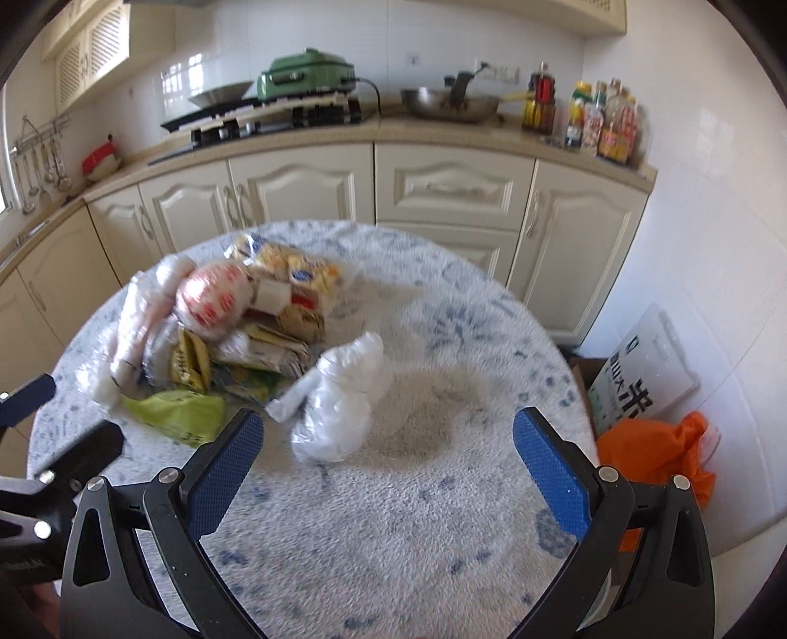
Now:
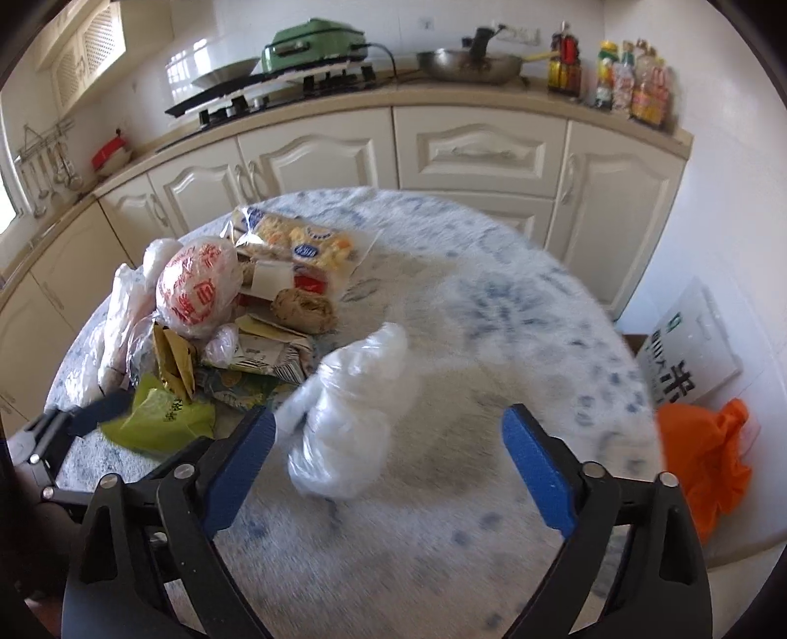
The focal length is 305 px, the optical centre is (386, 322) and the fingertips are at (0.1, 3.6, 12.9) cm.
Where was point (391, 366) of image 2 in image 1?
[372, 362]
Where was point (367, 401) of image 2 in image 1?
[355, 386]
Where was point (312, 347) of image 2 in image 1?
[307, 352]
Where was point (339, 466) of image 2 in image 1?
[333, 433]
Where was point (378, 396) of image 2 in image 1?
[362, 383]
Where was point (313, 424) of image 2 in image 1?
[313, 402]
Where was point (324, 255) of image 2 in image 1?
[316, 280]
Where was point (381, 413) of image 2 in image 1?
[365, 396]
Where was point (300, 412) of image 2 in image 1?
[302, 395]
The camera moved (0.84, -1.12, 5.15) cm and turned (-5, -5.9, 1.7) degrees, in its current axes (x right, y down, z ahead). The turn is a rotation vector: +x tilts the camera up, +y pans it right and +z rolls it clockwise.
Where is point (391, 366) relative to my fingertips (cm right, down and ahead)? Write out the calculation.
Same point in image 1: (372, 362)
Lens distortion: small
Corrected for the turn = (372, 362) rotated by (5, 5.9, -1.7) degrees = (404, 335)
Parallax in y = 335 - 366 = -31 px
Pixels from centre = 335 - 322 = 13 px
Depth = (focal length * move down - pixels from centre * move ahead) / parallax = (305 * (-1.12) - 13 * 5.15) / (-31) = (-341.6 - 66.95) / (-31) = -408.55 / (-31) = 13.2 cm
Right of the camera = (x - centre x) * depth / focal length = (391 - 386) * 13.2 / 305 = 0.2 cm
Down from the camera = (y - centre y) * depth / focal length = (366 - 322) * 13.2 / 305 = 1.9 cm
Offset = (right, down, depth) - fingertips = (0.2, 1.9, 13.2) - (0.1, 3.6, 12.9) = (0.1, -1.7, 0.3) cm
Would closing now pinch that exact spot? maybe
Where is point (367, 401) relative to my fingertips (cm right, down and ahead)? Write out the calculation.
Same point in image 1: (355, 386)
Lens distortion: small
Corrected for the turn = (355, 386) rotated by (5, 5.9, -1.7) degrees = (388, 359)
Parallax in y = 359 - 401 = -42 px
Pixels from centre = 359 - 322 = 37 px
Depth = (focal length * move down - pixels from centre * move ahead) / parallax = (305 * (-1.12) - 37 * 5.15) / (-42) = (-341.6 - 190.55) / (-42) = -532.15 / (-42) = 12.7 cm
Right of the camera = (x - centre x) * depth / focal length = (367 - 386) * 12.7 / 305 = -0.8 cm
Down from the camera = (y - centre y) * depth / focal length = (401 - 322) * 12.7 / 305 = 3.3 cm
Offset = (right, down, depth) - fingertips = (-0.8, 3.3, 12.7) - (0.1, 3.6, 12.9) = (-0.9, -0.3, -0.2) cm
Would closing now pinch that exact spot? yes
